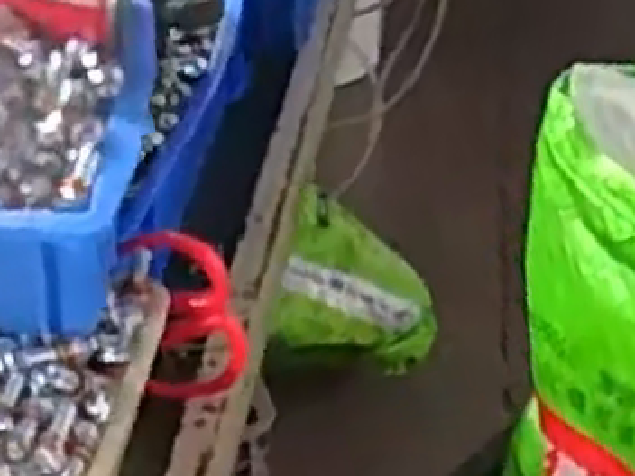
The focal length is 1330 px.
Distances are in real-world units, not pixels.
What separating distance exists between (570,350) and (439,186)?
47.06 inches

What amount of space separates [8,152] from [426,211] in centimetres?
147.5

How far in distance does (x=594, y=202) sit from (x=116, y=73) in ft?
1.075

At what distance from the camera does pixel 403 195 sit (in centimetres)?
201.8

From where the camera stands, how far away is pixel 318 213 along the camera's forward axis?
165.8 centimetres

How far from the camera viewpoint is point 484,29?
214.6 cm

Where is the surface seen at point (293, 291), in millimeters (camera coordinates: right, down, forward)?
(-28, 61, 1532)

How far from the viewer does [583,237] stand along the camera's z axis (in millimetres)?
818

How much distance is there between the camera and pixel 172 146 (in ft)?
2.347

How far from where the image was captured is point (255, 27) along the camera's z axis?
0.915 meters

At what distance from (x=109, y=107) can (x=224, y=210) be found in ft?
0.993

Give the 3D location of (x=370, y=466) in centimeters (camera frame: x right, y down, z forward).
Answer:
(5.9, 25.4, 148.1)

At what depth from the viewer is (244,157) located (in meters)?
0.896

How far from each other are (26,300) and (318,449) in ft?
3.199

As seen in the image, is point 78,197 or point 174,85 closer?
point 78,197

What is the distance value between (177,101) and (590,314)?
282mm

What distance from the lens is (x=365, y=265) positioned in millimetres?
1633

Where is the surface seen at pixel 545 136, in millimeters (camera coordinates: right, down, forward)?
(139, -62, 844)

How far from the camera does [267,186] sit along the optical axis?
32.96 inches
